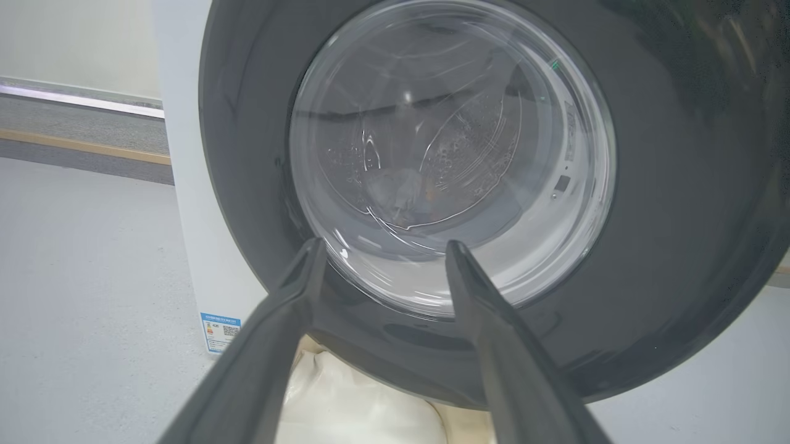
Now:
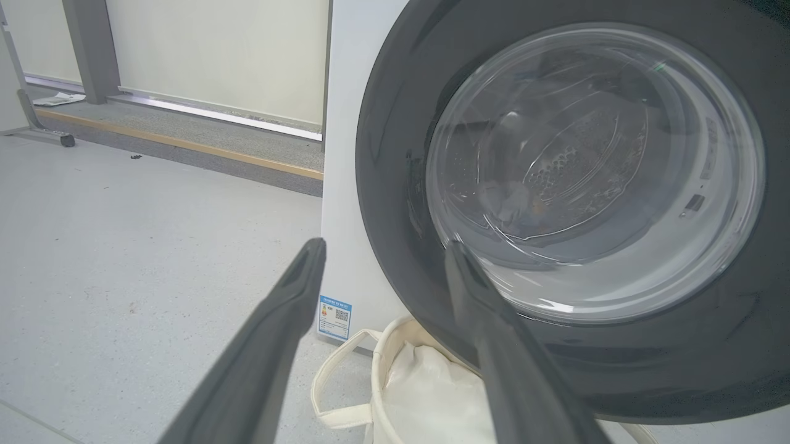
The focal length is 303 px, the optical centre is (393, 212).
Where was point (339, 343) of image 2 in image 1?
hidden
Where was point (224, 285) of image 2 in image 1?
[87, 309]
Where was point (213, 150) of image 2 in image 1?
[72, 144]
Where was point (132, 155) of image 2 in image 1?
out of view
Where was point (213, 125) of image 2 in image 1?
[72, 113]
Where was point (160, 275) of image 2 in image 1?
[1, 307]
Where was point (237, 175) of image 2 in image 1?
[108, 172]
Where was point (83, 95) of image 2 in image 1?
out of view
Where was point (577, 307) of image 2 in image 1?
hidden
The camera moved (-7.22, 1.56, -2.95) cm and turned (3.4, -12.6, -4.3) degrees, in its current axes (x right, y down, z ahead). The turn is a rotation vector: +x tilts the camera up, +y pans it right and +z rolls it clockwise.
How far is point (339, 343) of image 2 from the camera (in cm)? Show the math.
In image 1: hidden, so can't triangulate
Depth ≈ 58.1 cm
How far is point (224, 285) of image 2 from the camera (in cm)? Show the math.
In image 1: (87, 309)
Lens distortion: too large to triangulate
Depth ≈ 64.4 cm
